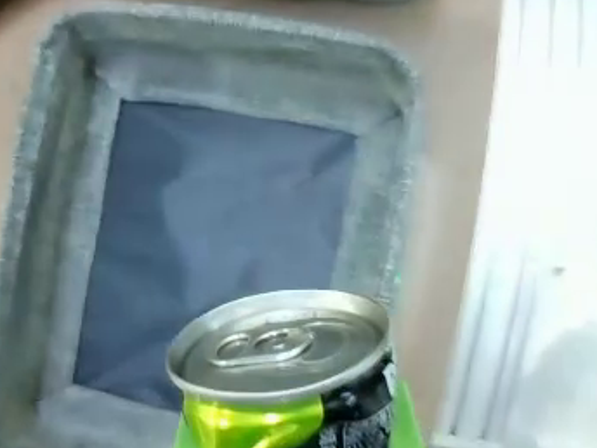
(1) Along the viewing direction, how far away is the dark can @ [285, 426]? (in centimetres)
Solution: The dark can @ [285, 426] sits about 11.8 cm away.
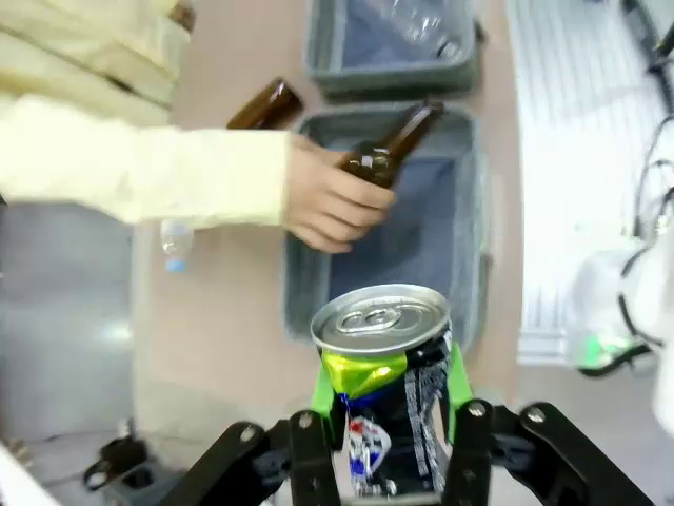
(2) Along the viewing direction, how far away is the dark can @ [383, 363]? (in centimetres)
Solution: The dark can @ [383, 363] sits about 11.9 cm away.
